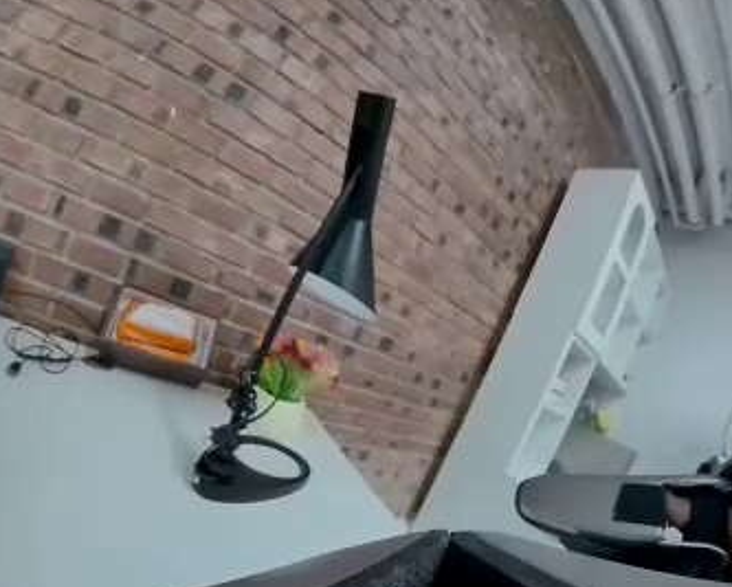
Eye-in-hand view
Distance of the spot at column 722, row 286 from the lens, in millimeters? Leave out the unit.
1362
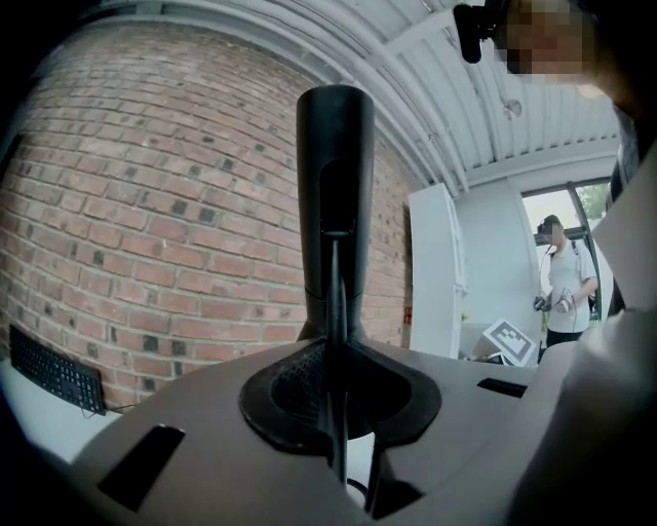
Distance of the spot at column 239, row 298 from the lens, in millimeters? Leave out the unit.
382
